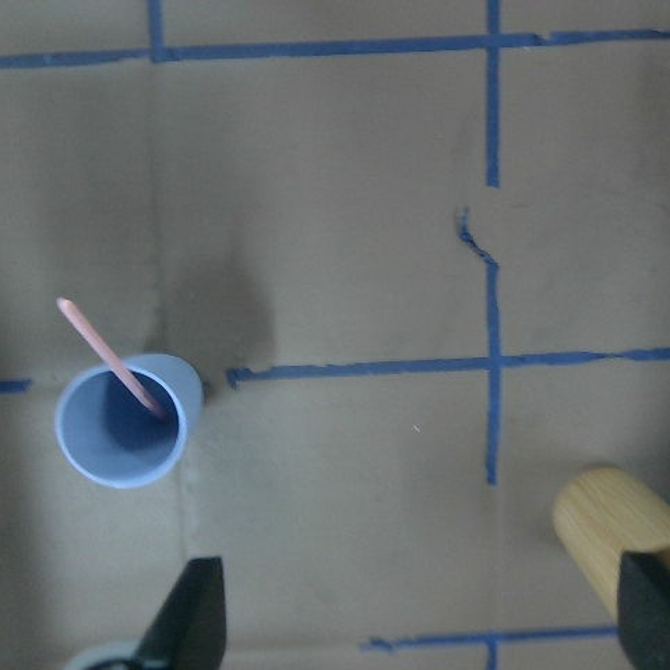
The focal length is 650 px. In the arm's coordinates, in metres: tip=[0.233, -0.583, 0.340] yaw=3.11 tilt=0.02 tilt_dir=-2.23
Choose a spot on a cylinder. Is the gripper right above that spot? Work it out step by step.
Cylinder: at (610, 515)
Where the gripper would land: (382, 375)
Error right in the picture ≈ 0.155 m
Error up in the picture ≈ -0.092 m
Picture right, in the arm's axes = (cos(yaw), sin(yaw)) = (cos(3.11), sin(3.11)) = (-1.000, 0.032)
Picture up, in the arm's axes = (-sin(yaw), cos(yaw)) = (-0.032, -1.000)
Move = error right * picture right + error up * picture up = 0.155 * (-1.000, 0.032) + (-0.092) * (-0.032, -1.000) = (-0.152, 0.097) m
Target = tip + move = (0.233, -0.583) + (-0.152, 0.097) = (0.081, -0.486) m
Distance to move = sqrt((-0.152)^2 + 0.097^2) = 0.180 m
Lined up (within 0.02 m)? 0.180 >= 0.02, so no
